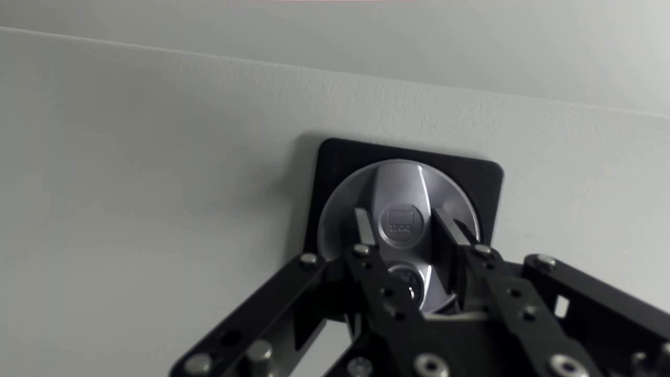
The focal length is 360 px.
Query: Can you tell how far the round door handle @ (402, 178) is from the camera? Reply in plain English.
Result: Along the camera's viewing axis, the round door handle @ (402, 178) is 18.5 centimetres out.
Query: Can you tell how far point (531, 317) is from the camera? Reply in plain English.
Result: Along the camera's viewing axis, point (531, 317) is 8.8 centimetres out.
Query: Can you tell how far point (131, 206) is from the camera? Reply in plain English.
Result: Along the camera's viewing axis, point (131, 206) is 21.3 centimetres out.
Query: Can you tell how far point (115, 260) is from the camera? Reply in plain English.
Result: Along the camera's viewing axis, point (115, 260) is 21.5 centimetres out.
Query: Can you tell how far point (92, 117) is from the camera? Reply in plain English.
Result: Along the camera's viewing axis, point (92, 117) is 20.7 centimetres out.
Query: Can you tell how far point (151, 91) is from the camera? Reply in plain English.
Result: Along the camera's viewing axis, point (151, 91) is 20.8 centimetres out.
